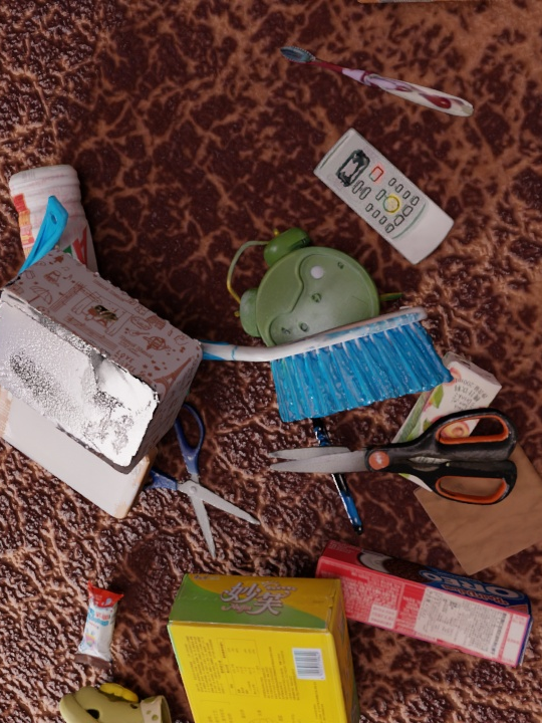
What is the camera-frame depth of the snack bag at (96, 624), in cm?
100.0
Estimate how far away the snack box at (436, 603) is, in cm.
89.7
